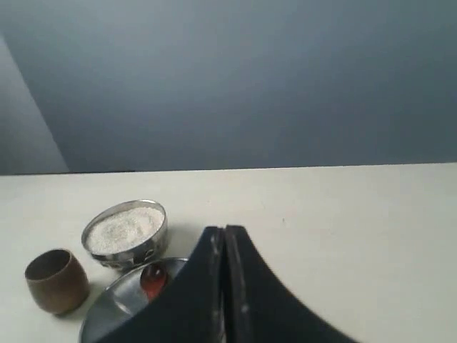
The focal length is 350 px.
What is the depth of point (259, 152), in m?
1.041
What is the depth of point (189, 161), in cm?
113.9
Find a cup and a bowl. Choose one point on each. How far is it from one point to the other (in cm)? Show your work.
Cup: at (57, 281), depth: about 48.0 cm
Bowl: at (125, 231), depth: about 57.9 cm
Difference across the image: about 7.7 cm
Depth difference = 57.9 - 48.0 = 9.9 cm
Distance = sqrt(difference across the image^2 + depth difference^2) = sqrt(7.7^2 + 9.9^2) = 12.5 cm
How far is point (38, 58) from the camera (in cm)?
107.4
